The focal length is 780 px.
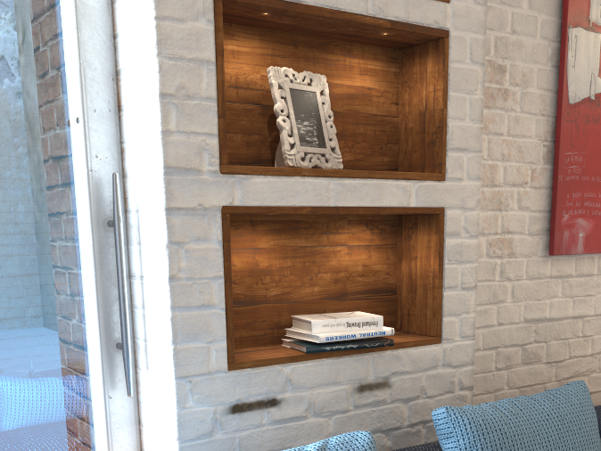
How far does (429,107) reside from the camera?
2198 mm

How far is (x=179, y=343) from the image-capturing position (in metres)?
1.72

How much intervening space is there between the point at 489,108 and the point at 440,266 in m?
0.60

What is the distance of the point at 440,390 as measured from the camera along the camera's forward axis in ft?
7.10

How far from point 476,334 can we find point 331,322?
2.40 ft

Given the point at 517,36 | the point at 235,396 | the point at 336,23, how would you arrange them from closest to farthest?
the point at 235,396
the point at 336,23
the point at 517,36

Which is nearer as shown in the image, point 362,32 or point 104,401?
point 104,401

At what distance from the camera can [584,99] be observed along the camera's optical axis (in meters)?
2.71

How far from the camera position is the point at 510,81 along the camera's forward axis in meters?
2.56

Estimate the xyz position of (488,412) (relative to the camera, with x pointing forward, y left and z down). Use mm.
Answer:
(1788, -445, 434)

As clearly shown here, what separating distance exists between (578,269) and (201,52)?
1641 millimetres

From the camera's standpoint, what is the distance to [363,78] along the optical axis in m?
2.23

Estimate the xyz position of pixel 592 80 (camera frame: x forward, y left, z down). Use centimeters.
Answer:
(273, -97, -46)

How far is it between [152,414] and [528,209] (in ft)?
4.76

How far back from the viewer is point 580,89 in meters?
2.70

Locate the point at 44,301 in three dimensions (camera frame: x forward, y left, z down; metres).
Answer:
(1.82, 0.59, 0.18)

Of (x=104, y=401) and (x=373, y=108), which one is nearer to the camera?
(x=104, y=401)

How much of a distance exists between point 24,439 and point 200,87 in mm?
894

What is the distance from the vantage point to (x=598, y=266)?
2.84 meters

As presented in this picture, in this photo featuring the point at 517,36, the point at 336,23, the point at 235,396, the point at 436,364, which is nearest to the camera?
the point at 235,396

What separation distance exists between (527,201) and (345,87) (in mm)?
800

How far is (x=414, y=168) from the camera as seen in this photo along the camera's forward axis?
2.24m
